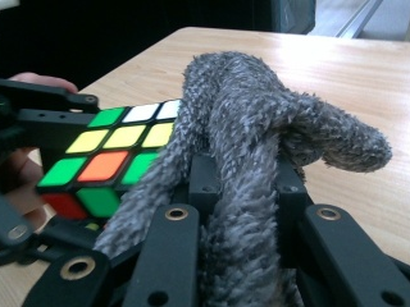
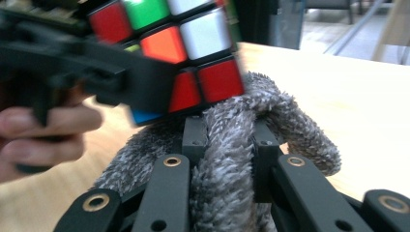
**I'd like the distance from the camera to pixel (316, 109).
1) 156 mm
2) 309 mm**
2

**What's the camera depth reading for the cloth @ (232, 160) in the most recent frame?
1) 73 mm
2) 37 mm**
1

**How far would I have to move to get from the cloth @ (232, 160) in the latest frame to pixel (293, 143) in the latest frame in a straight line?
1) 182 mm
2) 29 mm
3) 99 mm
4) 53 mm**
4

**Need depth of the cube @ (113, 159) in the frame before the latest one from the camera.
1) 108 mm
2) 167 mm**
1

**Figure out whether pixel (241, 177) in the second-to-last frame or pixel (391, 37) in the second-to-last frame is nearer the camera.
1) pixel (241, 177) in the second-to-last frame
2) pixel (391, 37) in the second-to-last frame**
1

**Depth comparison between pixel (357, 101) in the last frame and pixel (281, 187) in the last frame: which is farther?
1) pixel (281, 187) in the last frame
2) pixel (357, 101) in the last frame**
2

